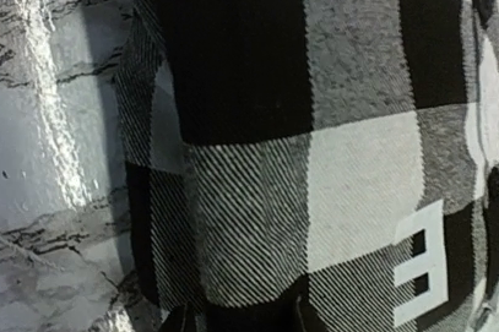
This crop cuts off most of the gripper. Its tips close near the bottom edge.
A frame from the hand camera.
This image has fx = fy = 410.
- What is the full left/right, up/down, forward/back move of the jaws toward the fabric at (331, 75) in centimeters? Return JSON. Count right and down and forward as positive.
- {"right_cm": 2.0, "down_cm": -5.5, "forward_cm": 2.7}
